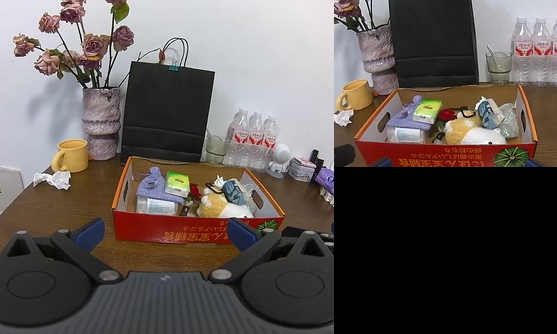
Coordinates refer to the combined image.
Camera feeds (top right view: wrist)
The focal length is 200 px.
Query: Does the green tissue pack @ (x=428, y=110) measure less than 12 cm from side to side?
Result: Yes
Query: What's farther from the viewpoint: the green tissue pack @ (x=428, y=110) or the yellow mug @ (x=355, y=94)? Reply in plain English.
Result: I think the yellow mug.
Query: Tell me: the plush toy @ (x=472, y=131) or the red flower @ (x=447, y=114), which is nearer the camera? Reply in plain English.
Result: Pretty sure it's the plush toy.
